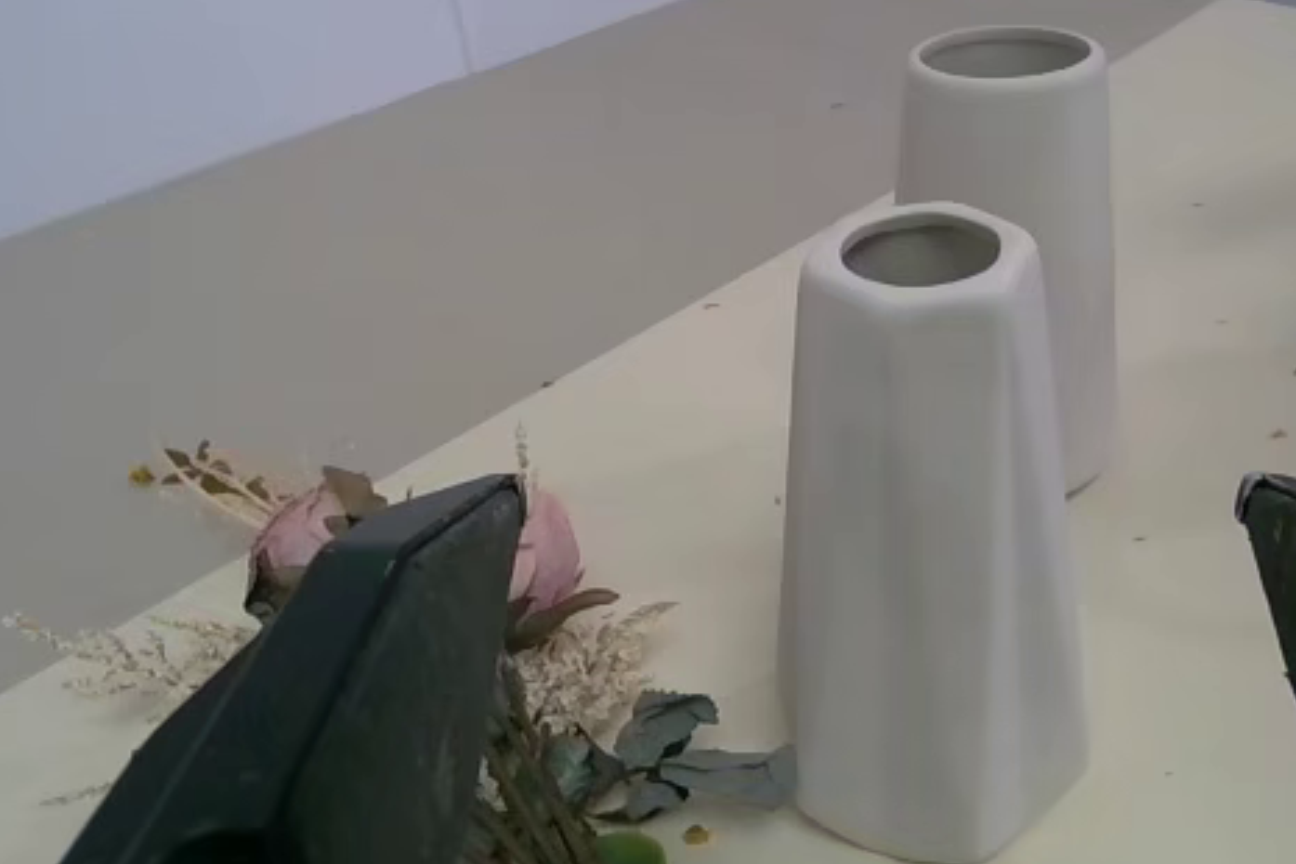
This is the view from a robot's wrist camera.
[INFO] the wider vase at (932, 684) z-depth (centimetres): 23
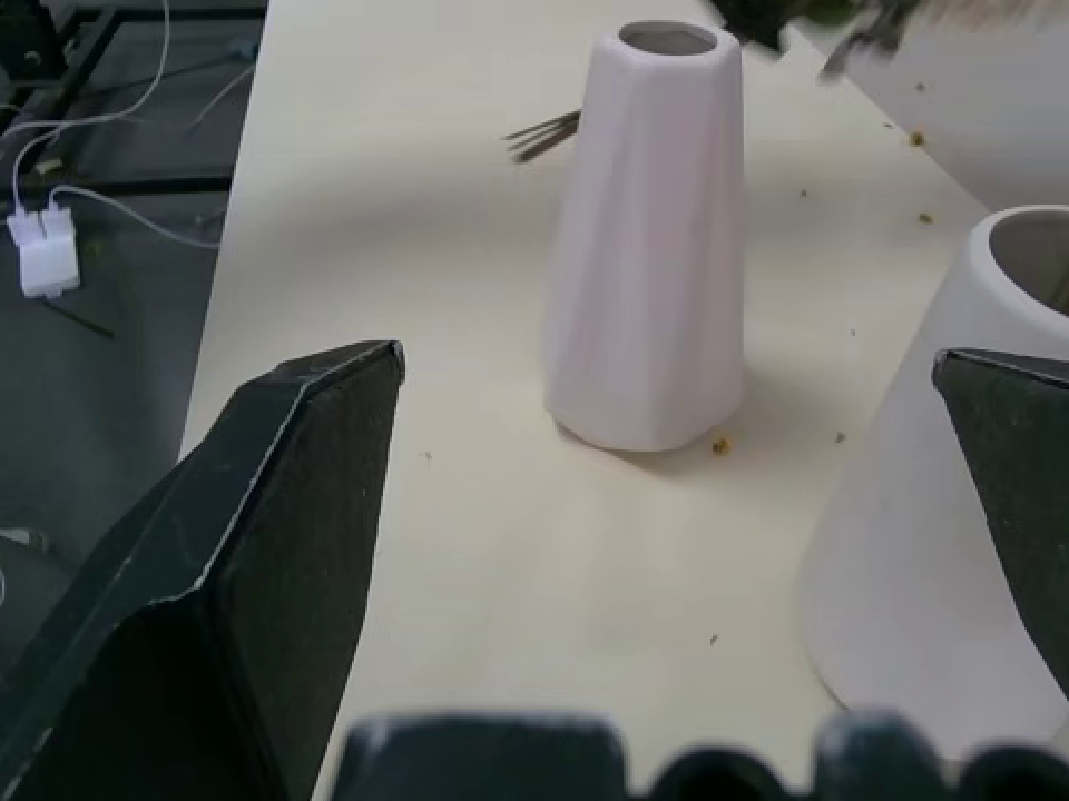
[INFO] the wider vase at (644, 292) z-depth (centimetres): 28
